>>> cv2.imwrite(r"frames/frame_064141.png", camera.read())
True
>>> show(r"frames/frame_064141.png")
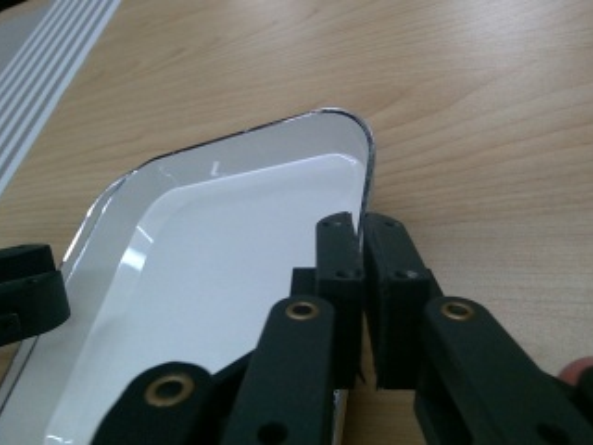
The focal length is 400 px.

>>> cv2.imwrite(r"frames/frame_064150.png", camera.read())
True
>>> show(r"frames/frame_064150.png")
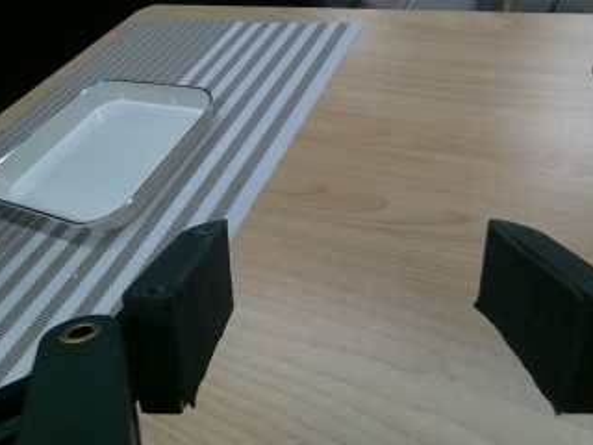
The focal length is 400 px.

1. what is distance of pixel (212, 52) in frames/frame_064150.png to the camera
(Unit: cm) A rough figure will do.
42
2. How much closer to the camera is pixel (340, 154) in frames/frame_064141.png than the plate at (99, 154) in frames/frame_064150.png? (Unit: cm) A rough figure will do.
15
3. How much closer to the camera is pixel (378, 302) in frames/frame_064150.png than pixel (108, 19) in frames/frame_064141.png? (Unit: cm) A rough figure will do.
23
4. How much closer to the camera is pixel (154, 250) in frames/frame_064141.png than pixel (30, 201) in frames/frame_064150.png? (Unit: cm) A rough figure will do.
11
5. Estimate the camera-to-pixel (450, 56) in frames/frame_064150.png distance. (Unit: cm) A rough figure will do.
33
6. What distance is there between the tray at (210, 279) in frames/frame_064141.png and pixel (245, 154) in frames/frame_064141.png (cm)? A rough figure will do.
6
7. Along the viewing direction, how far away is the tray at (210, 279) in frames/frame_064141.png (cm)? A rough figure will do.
19
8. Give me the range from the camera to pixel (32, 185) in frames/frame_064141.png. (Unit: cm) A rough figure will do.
31
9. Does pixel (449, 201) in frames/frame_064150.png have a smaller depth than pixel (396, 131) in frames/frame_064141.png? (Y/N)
N.
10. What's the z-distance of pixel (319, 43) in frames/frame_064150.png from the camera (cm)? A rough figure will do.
39
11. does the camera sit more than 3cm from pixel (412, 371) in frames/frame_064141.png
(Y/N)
Y.
